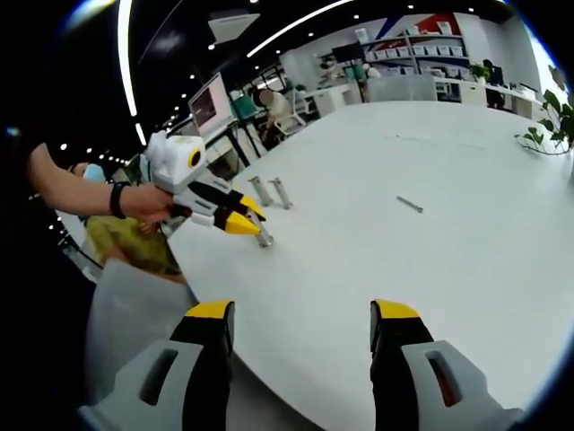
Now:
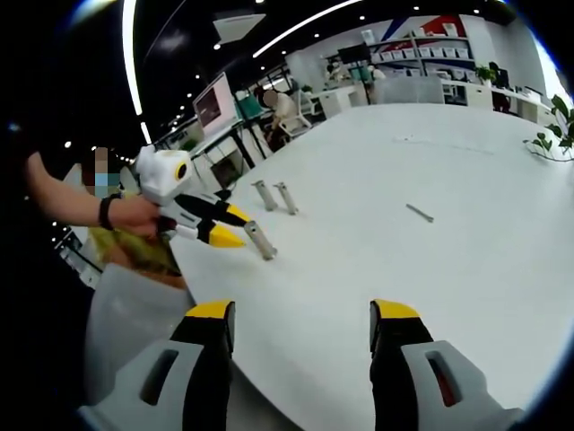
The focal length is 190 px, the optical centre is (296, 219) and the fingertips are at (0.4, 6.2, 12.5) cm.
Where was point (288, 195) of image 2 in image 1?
[283, 190]
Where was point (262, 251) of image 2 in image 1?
[262, 246]
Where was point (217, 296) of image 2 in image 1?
[217, 295]
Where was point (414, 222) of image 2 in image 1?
[407, 215]
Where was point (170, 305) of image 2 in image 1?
[171, 300]
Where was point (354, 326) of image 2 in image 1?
[354, 324]
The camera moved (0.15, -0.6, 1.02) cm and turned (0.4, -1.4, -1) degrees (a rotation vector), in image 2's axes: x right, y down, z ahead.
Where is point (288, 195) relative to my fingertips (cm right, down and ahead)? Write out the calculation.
Same point in image 1: (283, 190)
Lens distortion: small
Without the rotation = (283, 190) rotated by (-0.4, 1.4, 1) degrees = (288, 191)
Parallax in y = 191 - 195 = -4 px, too small to triangulate
Depth ≈ 32.7 cm
Right of the camera = (x - centre x) × depth / focal length = (288 - 296) × 32.7 / 190 = -1.4 cm
Down from the camera = (y - centre y) × depth / focal length = (195 - 219) × 32.7 / 190 = -4.1 cm
Offset = (right, down, depth) - fingertips = (-1.4, -4.1, 32.7) - (0.4, 6.2, 12.5) = (-1.8, -10.3, 20.2) cm
Is that point where the fingertips would close? no
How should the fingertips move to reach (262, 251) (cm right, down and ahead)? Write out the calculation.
Same point in image 1: (262, 246)
Lens distortion: small
Without the rotation = (262, 246) rotated by (-0.4, 1.4, 1) degrees = (266, 247)
Parallax in x = 266 - 262 = 4 px, too small to triangulate
Depth ≈ 27.4 cm
Right of the camera ≈ -5.0 cm
Down from the camera ≈ 4.8 cm
Offset = (right, down, depth) - fingertips = (-5.0, 4.8, 27.4) - (0.4, 6.2, 12.5) = (-5.4, -1.4, 14.9) cm
Is that point where the fingertips would close? no
